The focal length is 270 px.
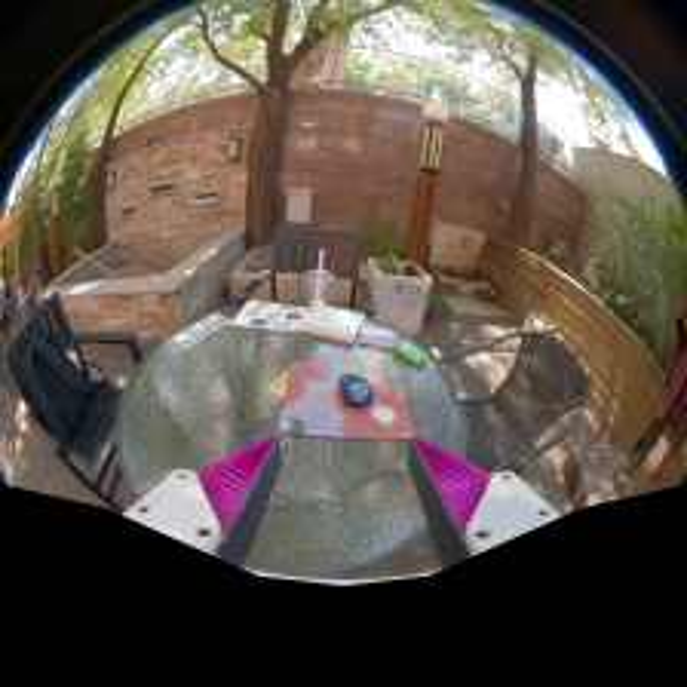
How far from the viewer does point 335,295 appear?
239.7cm

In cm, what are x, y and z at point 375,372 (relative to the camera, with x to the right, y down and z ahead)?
(7.4, 7.0, 62.3)

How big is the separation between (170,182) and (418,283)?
3374 mm

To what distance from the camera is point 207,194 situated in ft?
8.87

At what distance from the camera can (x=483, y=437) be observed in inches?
35.30

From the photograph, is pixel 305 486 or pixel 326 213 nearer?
pixel 305 486

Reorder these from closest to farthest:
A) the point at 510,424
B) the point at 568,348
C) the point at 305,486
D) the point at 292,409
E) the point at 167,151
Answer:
1. the point at 305,486
2. the point at 292,409
3. the point at 568,348
4. the point at 510,424
5. the point at 167,151

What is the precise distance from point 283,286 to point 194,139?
2.50 m

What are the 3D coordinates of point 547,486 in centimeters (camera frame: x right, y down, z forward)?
(117.1, 82.6, 101.0)

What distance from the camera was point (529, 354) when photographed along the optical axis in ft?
3.00

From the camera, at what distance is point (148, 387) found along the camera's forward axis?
0.48 meters

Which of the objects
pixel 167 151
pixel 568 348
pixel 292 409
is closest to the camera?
pixel 292 409

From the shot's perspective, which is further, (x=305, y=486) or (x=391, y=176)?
(x=391, y=176)

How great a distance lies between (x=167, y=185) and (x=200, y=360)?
3.52 m

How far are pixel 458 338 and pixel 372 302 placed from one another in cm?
146.3

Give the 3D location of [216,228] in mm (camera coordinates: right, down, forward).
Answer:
(-1657, -1481, 2976)

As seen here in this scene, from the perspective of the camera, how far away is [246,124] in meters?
2.23

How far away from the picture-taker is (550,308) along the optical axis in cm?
213.1

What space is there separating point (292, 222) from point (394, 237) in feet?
4.30

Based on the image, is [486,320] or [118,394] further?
[486,320]

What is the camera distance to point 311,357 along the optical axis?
647mm

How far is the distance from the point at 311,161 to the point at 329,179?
35.3 centimetres

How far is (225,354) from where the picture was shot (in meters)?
0.62
